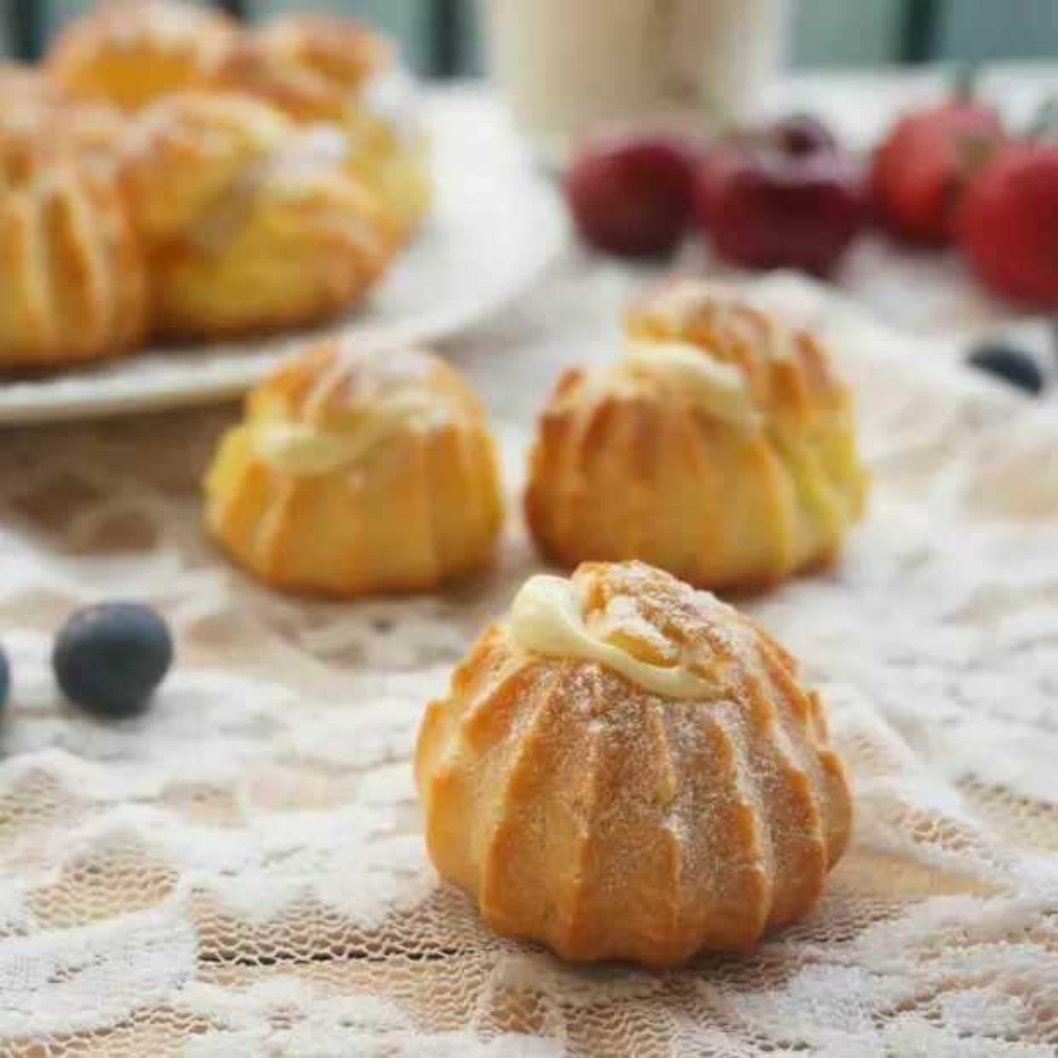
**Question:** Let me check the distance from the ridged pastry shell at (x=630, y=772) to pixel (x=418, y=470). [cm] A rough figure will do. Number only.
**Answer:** 9

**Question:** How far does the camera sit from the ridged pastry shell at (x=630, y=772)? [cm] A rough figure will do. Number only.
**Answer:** 26

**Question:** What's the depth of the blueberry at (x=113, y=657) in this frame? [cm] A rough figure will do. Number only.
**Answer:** 30

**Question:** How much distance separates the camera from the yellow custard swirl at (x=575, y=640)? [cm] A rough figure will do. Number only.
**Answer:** 27

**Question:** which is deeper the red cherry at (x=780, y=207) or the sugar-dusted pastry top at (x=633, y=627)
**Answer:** red cherry

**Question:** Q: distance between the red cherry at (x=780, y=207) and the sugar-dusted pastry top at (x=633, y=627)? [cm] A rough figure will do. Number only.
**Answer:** 20

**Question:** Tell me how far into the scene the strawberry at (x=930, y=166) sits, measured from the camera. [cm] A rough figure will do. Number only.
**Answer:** 48

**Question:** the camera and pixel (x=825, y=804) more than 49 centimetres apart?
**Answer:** no

